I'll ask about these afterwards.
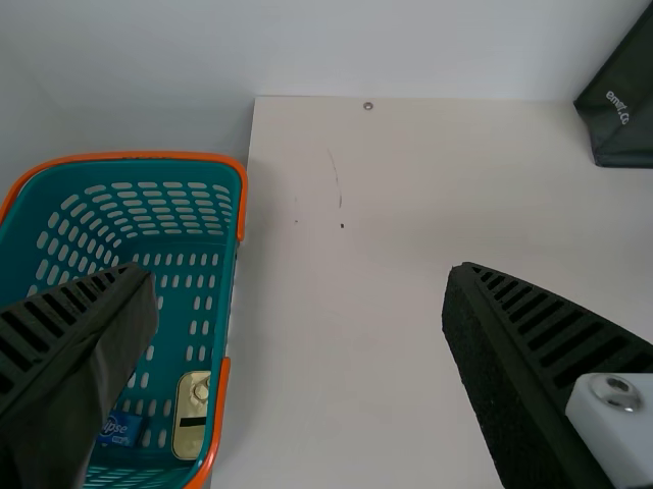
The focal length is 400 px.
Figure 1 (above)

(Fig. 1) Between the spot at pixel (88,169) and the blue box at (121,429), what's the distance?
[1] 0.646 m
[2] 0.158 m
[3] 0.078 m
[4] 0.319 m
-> 4
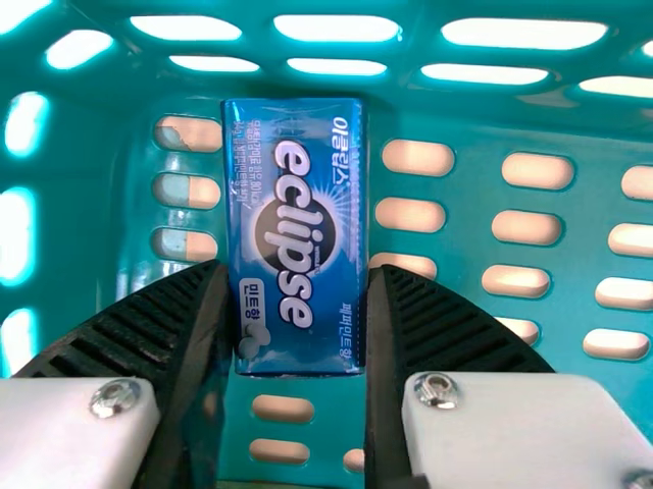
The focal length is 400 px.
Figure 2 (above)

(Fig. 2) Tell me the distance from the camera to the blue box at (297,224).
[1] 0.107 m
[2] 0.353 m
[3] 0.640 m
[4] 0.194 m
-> 1
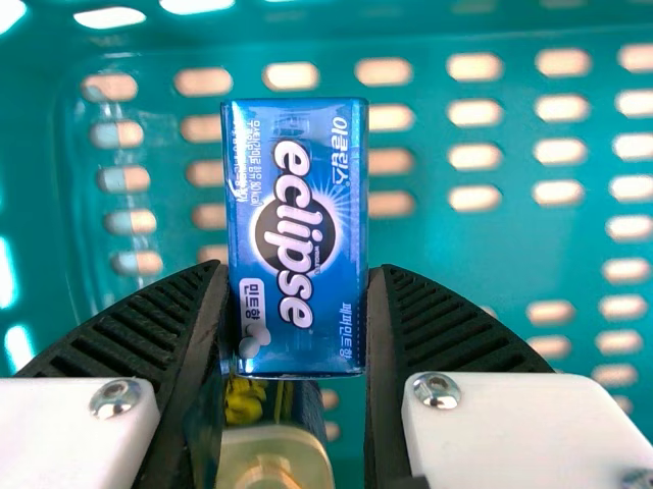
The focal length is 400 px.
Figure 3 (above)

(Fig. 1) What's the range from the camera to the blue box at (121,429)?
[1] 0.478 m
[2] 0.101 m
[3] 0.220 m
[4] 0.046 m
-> 1
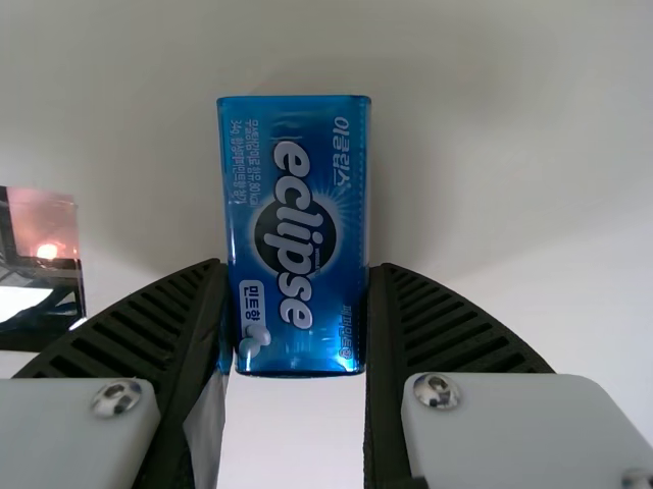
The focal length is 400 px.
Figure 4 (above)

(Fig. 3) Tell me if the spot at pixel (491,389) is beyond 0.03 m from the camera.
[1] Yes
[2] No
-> 1
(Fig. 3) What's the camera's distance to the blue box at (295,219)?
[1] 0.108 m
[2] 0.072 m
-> 1
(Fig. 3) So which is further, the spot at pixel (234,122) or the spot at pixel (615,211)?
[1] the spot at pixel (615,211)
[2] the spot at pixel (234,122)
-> 1
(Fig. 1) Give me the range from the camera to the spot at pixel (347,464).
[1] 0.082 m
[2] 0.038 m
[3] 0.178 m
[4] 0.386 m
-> 4
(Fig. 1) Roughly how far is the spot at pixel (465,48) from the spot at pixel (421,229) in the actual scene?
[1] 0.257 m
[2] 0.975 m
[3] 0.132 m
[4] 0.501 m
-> 1
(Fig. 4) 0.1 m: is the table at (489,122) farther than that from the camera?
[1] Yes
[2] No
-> 1
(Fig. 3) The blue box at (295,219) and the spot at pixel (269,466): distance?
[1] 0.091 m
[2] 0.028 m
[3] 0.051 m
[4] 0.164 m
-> 1
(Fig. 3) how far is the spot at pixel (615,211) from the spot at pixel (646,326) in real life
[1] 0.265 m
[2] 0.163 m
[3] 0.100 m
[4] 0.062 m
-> 4
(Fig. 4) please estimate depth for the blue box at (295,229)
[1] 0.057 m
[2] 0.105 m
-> 2
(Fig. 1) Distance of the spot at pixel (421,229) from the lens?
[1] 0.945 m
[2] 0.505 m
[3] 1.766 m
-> 2
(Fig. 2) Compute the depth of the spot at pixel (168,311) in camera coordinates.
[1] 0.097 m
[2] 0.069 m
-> 1
